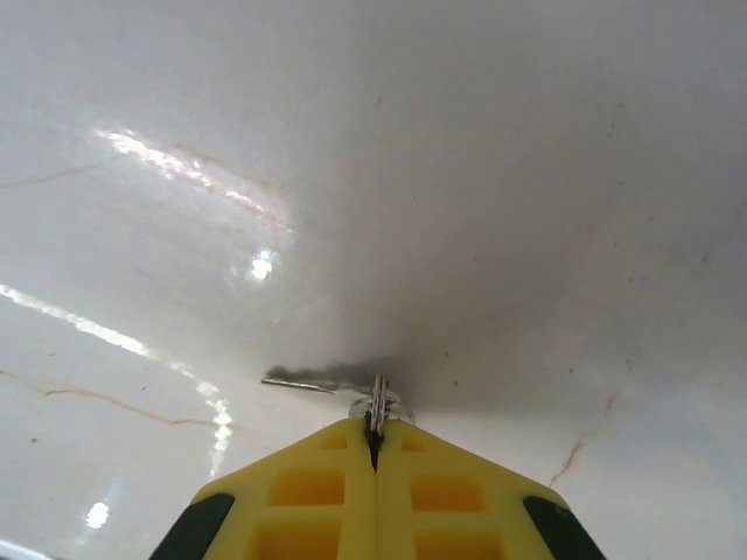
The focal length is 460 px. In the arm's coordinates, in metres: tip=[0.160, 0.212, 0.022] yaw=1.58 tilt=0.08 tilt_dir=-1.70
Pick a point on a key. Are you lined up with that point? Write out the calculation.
Key: at (377, 406)
Where the gripper would land: (380, 419)
Gap right in the image: about 0.000 m
Gap up in the image: about 0.008 m
Image right, in the arm's axes = (cos(yaw), sin(yaw)) = (cos(1.58), sin(1.58)) = (-0.009, 1.000)
Image up, in the arm's axes = (-sin(yaw), cos(yaw)) = (-1.000, -0.009)
Move = gap right * image right + gap up * image up = 0.000 * (-0.009, 1.000) + 0.008 * (-1.000, -0.009) = (-0.008, 0.000) m
Goal = tip + move = (0.160, 0.212) + (-0.008, 0.000) = (0.152, 0.212) m
Distance to move = sqrt((-0.008)^2 + 0.000^2) = 0.008 m
Lined up (within 0.02 m)? 0.008 < 0.02, so yes
